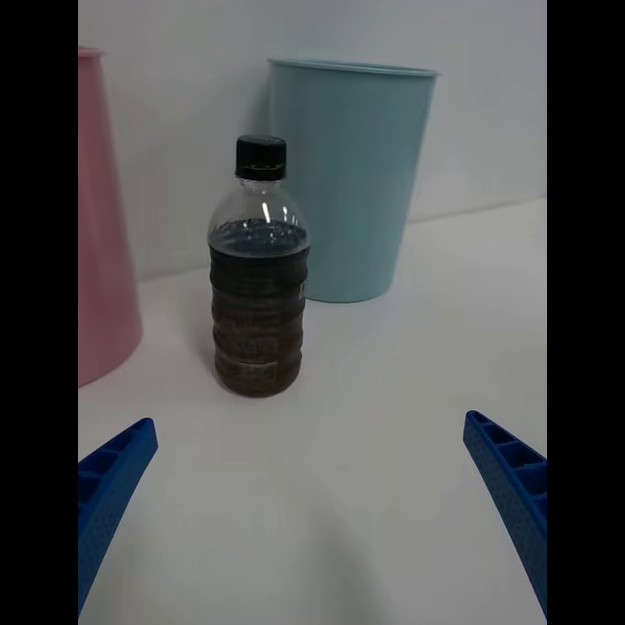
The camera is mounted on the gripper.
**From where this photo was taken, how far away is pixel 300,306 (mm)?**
297 mm

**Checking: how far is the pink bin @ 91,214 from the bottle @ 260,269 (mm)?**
122 mm

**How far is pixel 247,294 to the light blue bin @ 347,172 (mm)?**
171 mm

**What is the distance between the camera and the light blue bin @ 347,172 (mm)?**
370 mm

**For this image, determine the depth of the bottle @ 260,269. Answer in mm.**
258 mm

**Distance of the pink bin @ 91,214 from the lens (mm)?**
273 mm

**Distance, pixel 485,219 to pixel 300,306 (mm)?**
543 mm

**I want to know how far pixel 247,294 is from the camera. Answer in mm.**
267 mm

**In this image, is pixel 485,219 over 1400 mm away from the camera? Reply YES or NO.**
NO

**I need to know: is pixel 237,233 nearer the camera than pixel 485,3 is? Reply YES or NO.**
YES

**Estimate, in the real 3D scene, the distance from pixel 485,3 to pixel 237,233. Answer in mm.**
512 mm

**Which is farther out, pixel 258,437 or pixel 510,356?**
pixel 510,356

